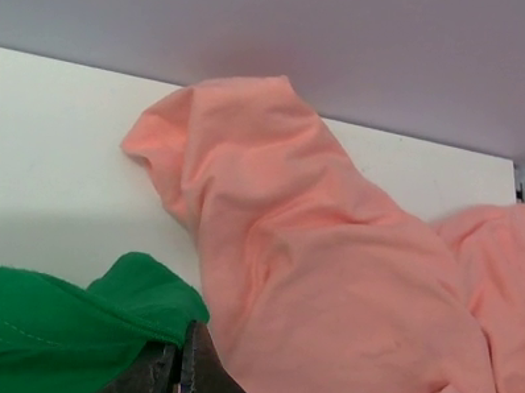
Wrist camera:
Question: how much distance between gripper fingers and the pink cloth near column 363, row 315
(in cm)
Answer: About 25.7 cm

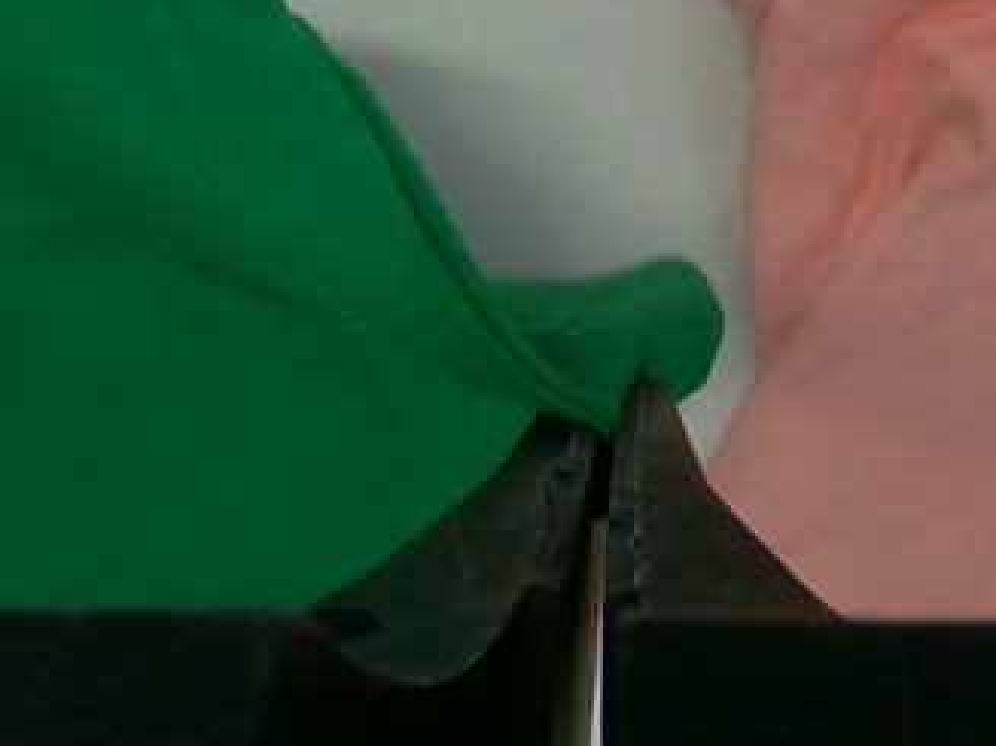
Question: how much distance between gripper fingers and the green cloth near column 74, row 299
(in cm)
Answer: About 18.6 cm

